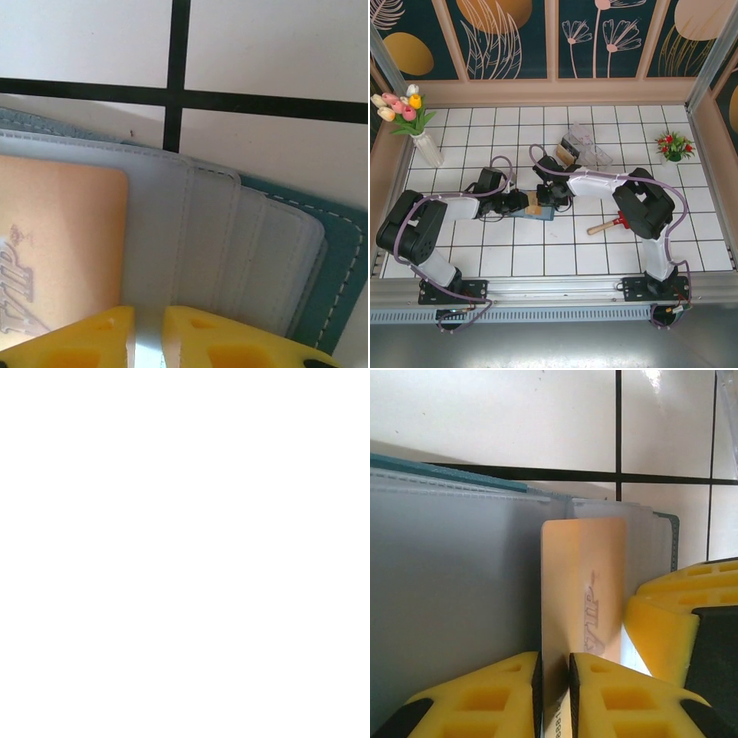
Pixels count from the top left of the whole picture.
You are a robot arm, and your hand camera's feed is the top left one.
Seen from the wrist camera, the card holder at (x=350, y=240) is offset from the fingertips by 4.0 cm right.
